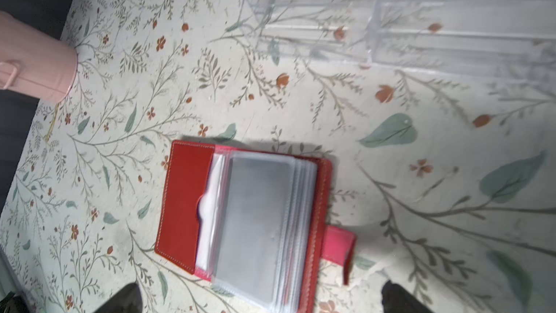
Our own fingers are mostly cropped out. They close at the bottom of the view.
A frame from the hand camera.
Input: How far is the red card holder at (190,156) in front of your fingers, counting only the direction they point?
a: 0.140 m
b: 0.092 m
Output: a: 0.140 m
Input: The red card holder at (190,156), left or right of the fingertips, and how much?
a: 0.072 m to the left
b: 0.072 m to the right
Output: a: 0.072 m to the left
